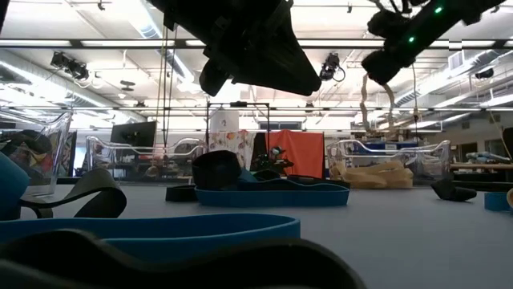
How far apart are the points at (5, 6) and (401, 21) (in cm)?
63.4
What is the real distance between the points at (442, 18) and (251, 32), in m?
0.373
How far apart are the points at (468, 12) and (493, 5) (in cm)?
9.3
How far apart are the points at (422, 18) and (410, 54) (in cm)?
6.6
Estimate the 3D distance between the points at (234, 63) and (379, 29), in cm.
36.6
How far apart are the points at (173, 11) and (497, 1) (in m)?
0.518
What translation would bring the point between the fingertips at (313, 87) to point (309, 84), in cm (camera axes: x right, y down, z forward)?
-0.7, 0.1, -1.4
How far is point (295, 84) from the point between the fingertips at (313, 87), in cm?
1.8
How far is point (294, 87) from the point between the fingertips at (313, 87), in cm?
1.9
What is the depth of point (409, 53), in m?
0.482
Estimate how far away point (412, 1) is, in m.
0.452
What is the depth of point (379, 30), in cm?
48.1
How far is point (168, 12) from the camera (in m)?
0.215
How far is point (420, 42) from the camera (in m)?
0.457
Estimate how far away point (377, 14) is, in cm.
49.9
